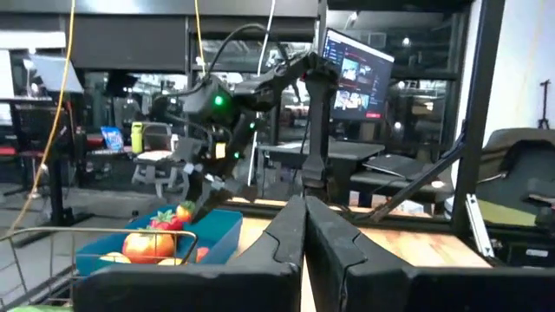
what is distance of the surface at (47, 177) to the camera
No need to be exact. It's 248 cm away.
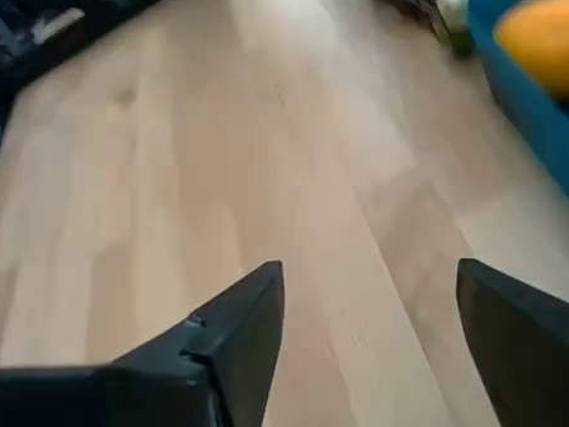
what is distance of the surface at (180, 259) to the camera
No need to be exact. It's 33 cm away.
